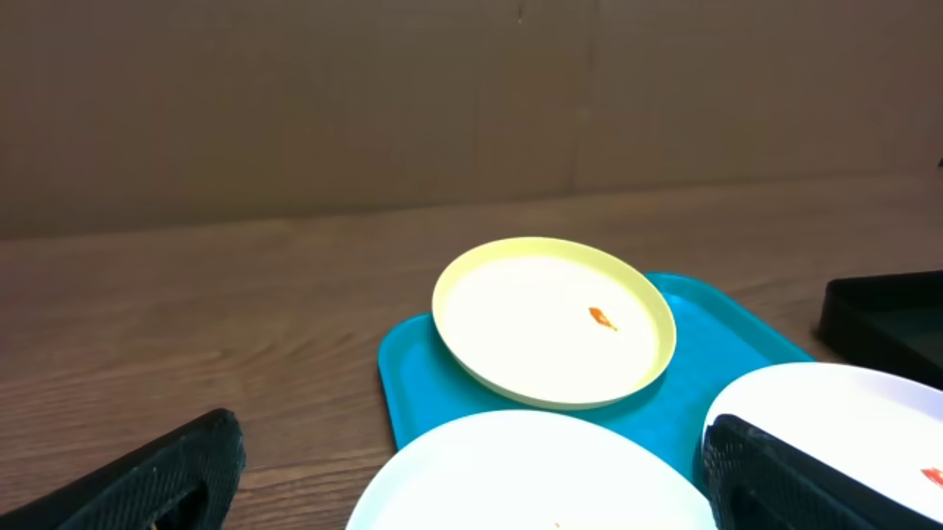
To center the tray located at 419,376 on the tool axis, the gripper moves 1.5 inches left and 6.0 inches down.
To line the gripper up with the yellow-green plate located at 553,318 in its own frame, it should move 2.6 inches right and 5.4 inches down.
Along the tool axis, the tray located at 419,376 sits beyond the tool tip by 8.1 inches.
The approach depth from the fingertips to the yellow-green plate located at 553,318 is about 10.2 inches.
